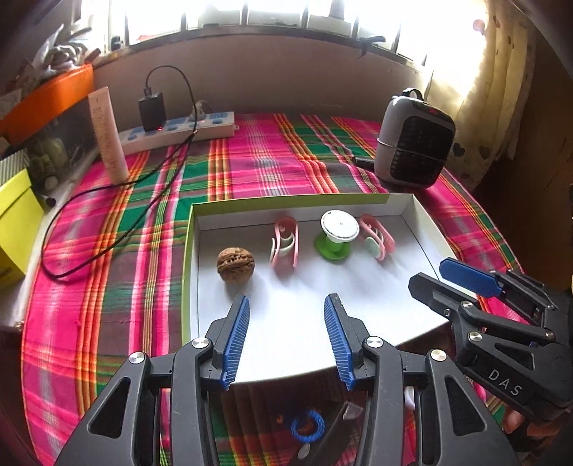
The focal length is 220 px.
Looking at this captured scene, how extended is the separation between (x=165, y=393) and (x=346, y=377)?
13.2 cm

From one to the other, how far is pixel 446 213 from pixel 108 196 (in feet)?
1.65

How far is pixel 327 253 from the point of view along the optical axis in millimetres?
200

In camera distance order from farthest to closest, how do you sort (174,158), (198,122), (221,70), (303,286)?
1. (221,70)
2. (198,122)
3. (174,158)
4. (303,286)

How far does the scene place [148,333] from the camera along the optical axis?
0.14 m

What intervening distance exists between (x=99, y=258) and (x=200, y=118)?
0.29 m

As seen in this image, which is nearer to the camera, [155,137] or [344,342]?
[344,342]

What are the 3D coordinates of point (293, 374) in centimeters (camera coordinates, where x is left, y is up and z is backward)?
(-0.5, -9.1, -13.5)

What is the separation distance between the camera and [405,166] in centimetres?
26.4

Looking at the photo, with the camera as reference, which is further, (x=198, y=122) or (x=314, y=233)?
(x=198, y=122)

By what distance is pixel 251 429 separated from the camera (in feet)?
0.36

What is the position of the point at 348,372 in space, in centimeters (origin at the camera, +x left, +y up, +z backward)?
(-2.3, -4.7, -6.8)

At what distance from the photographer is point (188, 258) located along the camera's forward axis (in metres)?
0.15

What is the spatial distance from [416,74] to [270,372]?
0.80 meters

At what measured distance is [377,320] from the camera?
0.17m

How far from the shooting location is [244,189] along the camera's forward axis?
0.830 ft

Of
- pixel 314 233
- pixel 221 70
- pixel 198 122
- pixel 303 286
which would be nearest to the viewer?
pixel 303 286

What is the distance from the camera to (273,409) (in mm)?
120

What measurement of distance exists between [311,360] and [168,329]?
112mm

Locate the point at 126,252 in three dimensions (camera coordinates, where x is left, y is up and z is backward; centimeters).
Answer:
(16.3, -0.9, -18.3)

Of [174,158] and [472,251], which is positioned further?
[174,158]

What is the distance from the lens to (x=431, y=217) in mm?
263

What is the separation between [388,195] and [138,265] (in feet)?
0.88
